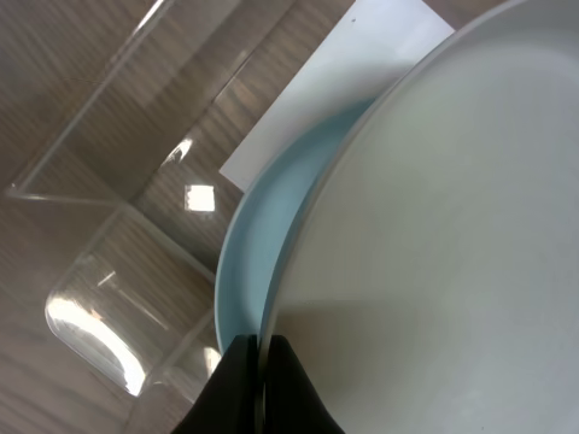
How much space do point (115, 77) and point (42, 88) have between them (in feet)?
0.119

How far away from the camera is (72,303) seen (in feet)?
0.636

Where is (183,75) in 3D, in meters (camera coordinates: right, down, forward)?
(-0.052, -0.070, 0.189)

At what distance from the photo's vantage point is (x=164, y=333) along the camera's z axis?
200 mm

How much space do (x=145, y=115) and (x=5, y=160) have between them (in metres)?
0.074

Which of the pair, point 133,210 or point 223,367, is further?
point 133,210

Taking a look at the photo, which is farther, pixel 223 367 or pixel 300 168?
pixel 300 168

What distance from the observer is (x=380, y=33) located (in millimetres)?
191

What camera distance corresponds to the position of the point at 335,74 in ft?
0.625

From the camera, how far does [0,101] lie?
0.592 feet

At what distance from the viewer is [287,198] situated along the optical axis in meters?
0.190

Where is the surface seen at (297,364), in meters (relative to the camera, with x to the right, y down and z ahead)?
(0.001, 0.029, 0.077)

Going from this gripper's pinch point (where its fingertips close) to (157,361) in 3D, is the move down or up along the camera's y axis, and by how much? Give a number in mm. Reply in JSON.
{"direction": "down", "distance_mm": 42}

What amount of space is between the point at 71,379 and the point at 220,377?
174mm

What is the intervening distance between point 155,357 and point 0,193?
11.5cm

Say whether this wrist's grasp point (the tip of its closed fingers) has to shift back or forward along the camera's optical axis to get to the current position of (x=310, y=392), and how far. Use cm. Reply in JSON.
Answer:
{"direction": "back", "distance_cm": 2.8}

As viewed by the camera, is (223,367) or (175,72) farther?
(175,72)

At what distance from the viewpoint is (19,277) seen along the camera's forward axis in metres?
0.190

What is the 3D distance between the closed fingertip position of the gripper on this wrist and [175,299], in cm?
11.7

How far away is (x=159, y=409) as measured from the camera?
204 millimetres

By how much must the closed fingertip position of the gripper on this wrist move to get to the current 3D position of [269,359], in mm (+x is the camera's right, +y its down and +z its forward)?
(4, -5, -15)

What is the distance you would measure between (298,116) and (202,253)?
8.4 cm

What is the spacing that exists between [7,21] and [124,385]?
193mm

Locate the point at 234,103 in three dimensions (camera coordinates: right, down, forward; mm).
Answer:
(-27, -57, 192)

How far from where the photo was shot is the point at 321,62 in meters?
0.190
